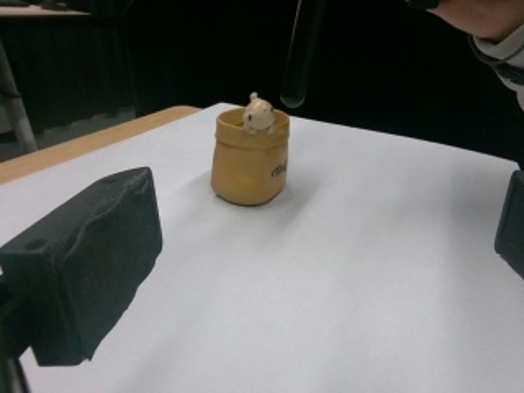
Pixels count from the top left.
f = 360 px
Q1. Measure longest side of the pot seen at (x=251, y=161). Measure in cm. A rough figure will do.
A1. About 10 cm, I think.

Q2. Is the pot seen at (x=251, y=161)'s width under 3 cm? Answer yes or no.
A2. no

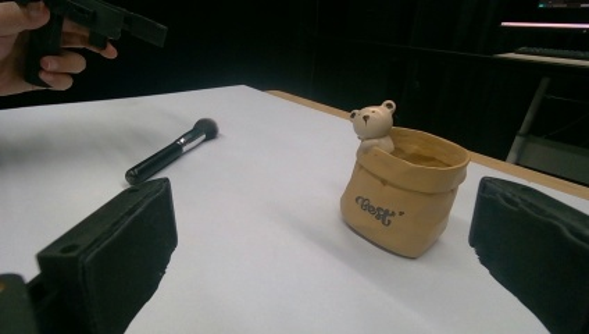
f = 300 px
Q3. Is the cup seen at (x=403, y=199)'s width under 10 cm? Answer yes or no.
A3. yes

